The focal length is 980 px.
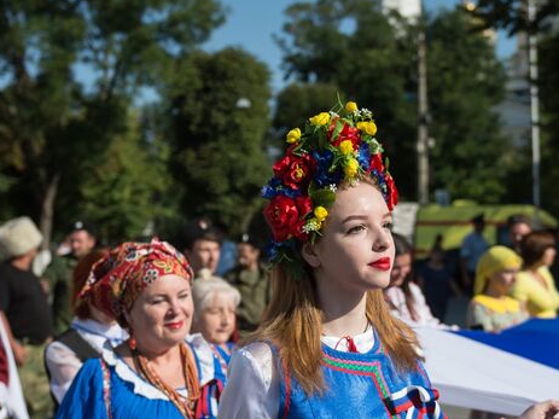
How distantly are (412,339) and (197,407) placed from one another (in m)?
1.05

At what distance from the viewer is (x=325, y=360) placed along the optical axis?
2.43 m

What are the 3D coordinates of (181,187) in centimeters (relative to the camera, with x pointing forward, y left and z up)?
(5097, 509, 113)

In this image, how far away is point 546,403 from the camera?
2389 millimetres

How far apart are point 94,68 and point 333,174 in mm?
34342

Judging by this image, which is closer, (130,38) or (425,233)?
(425,233)

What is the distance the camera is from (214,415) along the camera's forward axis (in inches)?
139

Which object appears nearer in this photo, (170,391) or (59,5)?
(170,391)

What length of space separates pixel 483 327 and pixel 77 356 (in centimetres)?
310

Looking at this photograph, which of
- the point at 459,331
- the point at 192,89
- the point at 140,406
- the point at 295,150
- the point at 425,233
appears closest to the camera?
the point at 295,150

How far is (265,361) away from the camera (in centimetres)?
239

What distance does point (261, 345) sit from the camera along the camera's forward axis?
2.44 meters

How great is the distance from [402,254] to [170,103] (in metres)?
46.0

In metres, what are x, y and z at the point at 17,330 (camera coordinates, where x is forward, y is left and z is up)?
(7.64, 2.04, -0.94)

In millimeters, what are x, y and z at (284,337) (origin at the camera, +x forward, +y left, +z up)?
(2452, -12, -319)

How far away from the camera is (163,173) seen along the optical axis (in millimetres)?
46984

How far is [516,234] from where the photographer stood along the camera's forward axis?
345 inches

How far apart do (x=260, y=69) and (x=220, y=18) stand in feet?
48.9

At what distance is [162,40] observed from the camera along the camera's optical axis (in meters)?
36.9

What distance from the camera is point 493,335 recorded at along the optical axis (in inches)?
207

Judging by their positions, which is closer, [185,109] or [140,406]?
[140,406]

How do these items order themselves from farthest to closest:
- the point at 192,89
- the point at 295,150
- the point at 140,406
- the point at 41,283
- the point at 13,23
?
the point at 192,89, the point at 13,23, the point at 41,283, the point at 140,406, the point at 295,150

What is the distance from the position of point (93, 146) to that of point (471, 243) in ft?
77.9
